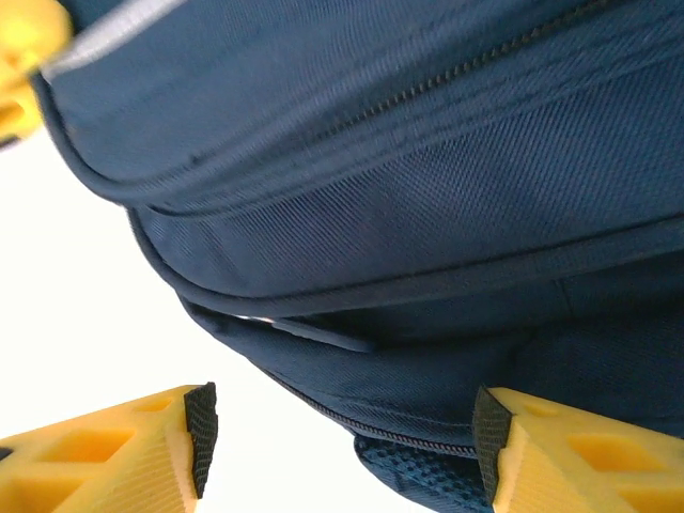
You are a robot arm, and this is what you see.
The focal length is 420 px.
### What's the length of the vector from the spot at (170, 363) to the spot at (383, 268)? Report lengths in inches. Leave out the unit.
7.8

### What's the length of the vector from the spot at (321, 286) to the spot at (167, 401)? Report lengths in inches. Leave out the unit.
1.9

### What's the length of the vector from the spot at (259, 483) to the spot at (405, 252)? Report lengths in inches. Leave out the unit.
7.0

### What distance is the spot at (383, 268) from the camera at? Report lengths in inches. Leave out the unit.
4.2

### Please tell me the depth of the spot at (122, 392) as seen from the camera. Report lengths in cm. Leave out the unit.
27.2

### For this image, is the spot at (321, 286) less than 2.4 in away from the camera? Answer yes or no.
no

